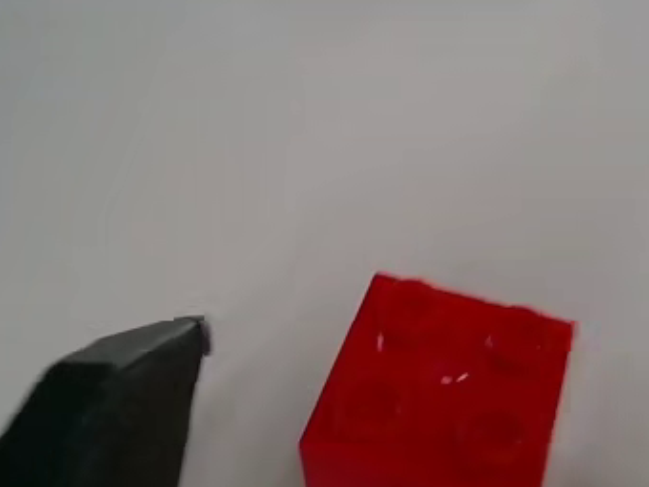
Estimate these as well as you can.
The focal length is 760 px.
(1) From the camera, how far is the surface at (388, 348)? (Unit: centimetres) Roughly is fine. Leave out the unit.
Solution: 11
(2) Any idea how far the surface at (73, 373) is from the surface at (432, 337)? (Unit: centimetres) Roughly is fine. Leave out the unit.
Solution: 5
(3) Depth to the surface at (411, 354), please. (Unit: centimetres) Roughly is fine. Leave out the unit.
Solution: 11
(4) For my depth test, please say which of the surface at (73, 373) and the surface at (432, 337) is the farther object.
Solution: surface at (432, 337)
